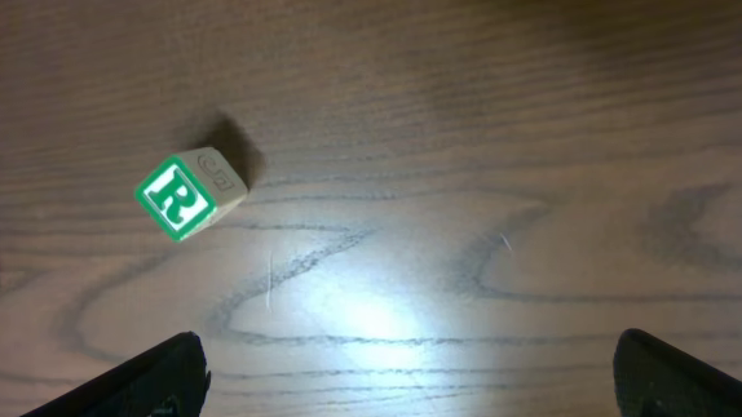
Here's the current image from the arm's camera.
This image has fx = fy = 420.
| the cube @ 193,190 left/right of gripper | left |
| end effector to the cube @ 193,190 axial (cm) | 9.5 |
